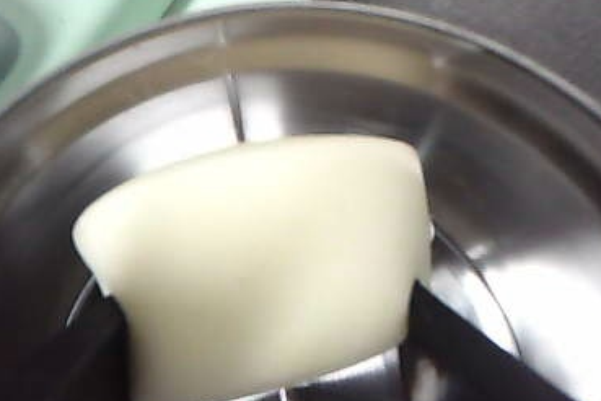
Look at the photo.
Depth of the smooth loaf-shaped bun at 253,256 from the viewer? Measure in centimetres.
10.8 centimetres
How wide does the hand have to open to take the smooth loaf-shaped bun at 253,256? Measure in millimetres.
51 millimetres
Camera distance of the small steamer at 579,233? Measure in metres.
0.124 metres
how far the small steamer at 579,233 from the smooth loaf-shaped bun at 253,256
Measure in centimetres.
5.7 centimetres
